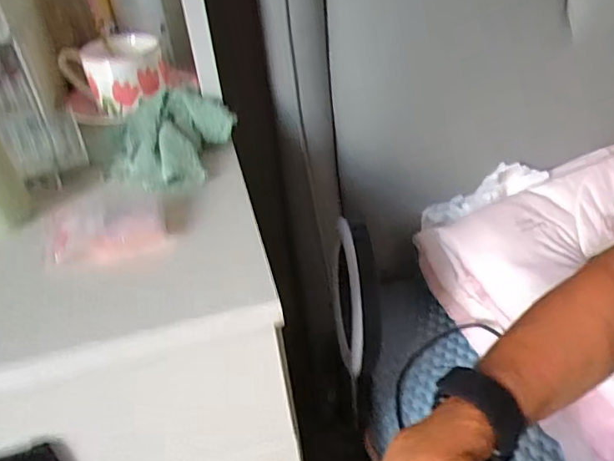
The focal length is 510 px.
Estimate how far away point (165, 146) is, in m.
0.430
